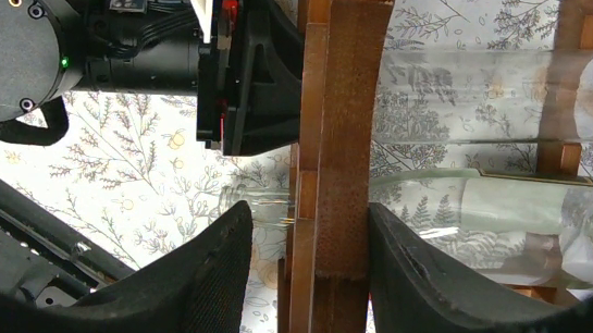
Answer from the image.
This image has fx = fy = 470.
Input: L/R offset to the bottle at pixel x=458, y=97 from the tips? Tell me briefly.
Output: Around 12.2 centimetres to the right.
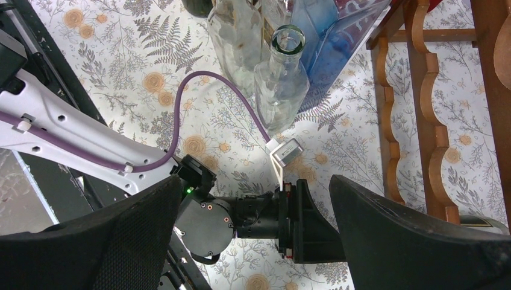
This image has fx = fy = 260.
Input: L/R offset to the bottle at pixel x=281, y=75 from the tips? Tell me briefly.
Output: Around 2.3 centimetres to the right.
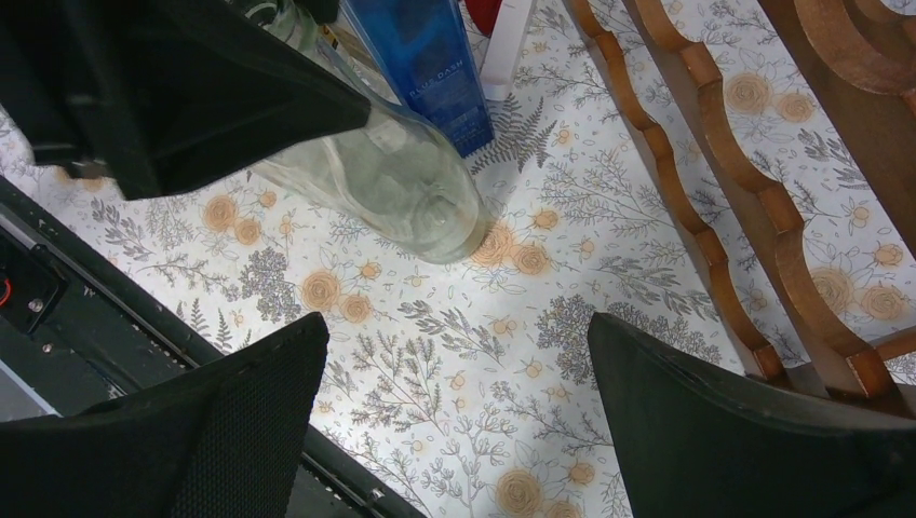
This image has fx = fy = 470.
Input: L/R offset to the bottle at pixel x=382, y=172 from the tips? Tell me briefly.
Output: Around 4.5 centimetres to the left.
